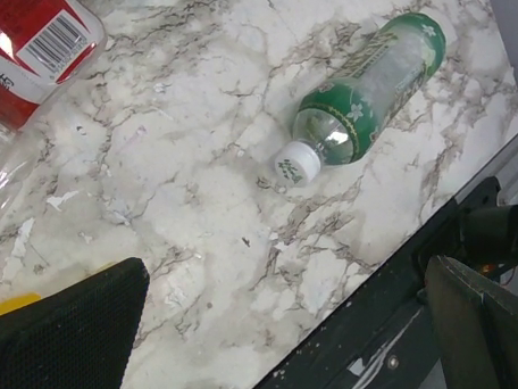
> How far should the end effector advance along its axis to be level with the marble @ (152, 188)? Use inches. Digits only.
5.2
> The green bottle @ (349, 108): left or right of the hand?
right
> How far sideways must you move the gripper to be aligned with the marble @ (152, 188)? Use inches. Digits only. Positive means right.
-3.6
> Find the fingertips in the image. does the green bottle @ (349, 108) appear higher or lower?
higher
